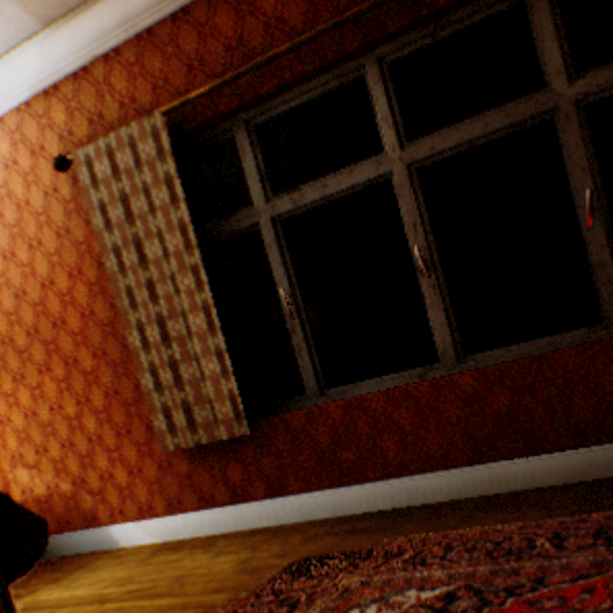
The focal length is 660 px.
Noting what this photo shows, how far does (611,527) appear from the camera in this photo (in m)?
2.26

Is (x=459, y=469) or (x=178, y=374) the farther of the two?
(x=178, y=374)

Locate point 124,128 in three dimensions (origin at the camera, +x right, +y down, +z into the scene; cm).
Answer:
(-100, -99, 415)

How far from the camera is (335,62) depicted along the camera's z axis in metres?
3.56

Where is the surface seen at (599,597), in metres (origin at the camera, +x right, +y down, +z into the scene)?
(0.85, 0.85, 1.74)

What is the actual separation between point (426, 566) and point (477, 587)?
0.35 metres

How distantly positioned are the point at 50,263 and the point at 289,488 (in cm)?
223

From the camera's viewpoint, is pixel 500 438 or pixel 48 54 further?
pixel 48 54

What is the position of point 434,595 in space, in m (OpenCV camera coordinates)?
(0.44, 1.00, 2.14)

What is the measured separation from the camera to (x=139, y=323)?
4.26 metres

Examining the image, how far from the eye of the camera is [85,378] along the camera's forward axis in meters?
4.69

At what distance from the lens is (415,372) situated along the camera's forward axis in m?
3.56

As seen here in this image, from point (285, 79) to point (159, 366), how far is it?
5.99 feet

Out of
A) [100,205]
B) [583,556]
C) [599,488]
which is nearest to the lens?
[583,556]

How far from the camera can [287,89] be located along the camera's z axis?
3.77 meters

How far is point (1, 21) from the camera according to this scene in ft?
13.9

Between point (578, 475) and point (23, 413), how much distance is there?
3.89 meters

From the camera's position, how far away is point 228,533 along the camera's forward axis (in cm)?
413

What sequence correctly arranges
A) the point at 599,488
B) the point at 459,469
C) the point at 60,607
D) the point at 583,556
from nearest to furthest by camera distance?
the point at 583,556 → the point at 599,488 → the point at 459,469 → the point at 60,607

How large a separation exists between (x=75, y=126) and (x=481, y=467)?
3240 mm

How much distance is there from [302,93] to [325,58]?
0.26 m

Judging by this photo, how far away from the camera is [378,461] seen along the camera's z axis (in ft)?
11.7

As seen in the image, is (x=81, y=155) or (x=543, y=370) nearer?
(x=543, y=370)
